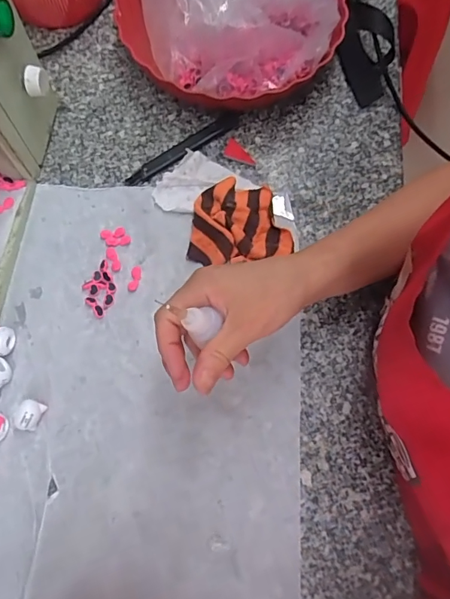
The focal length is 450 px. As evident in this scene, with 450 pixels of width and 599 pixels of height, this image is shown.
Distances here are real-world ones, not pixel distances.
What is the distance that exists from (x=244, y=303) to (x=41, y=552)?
25.5cm

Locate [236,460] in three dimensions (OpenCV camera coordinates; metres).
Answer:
(0.010, 0.136, 0.379)

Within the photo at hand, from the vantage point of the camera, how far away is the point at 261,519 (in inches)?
14.32

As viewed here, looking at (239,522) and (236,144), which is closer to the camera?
(239,522)

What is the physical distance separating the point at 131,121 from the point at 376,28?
28.7 cm

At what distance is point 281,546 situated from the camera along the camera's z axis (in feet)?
1.176

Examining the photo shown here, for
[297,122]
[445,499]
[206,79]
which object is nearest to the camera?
[445,499]

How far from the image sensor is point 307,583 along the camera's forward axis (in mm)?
350

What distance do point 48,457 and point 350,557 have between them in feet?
0.859

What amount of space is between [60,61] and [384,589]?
2.035 ft

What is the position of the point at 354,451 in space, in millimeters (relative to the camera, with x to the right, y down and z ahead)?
(111, 130, 385)

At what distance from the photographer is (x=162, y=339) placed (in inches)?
12.08

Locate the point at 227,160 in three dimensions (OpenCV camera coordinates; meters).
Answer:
(0.003, -0.149, 0.483)

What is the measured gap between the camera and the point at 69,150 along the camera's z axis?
19.08 inches

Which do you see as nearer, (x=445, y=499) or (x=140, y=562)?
(x=445, y=499)

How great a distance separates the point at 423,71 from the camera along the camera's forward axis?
112.2 centimetres

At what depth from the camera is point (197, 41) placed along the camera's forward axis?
0.499m

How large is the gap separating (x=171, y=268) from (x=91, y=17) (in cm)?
35.0

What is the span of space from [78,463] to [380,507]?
0.254 m

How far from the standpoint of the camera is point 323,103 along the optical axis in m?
0.511

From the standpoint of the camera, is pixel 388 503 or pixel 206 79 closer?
pixel 388 503

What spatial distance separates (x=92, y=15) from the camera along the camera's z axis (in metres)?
0.552

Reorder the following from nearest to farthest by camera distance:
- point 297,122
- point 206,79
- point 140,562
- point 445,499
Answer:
point 445,499, point 140,562, point 206,79, point 297,122
